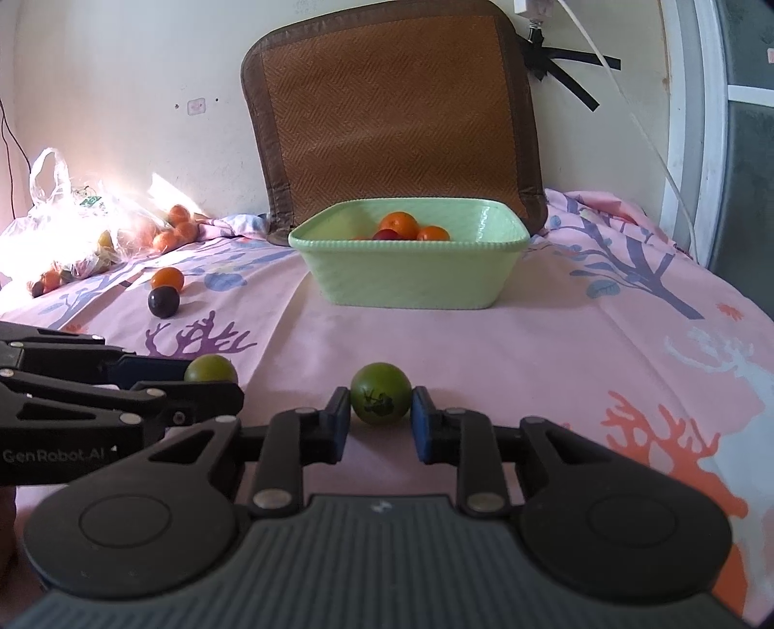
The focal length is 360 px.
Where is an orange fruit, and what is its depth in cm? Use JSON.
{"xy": [401, 223], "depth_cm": 34.4}
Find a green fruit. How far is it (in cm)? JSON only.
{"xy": [380, 387], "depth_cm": 14.2}
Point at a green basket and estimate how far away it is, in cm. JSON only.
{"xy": [463, 274], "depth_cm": 23.2}
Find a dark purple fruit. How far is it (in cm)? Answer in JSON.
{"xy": [162, 300], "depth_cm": 26.5}
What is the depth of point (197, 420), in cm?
12.9
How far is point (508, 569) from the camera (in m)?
0.038
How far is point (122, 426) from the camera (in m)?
0.082
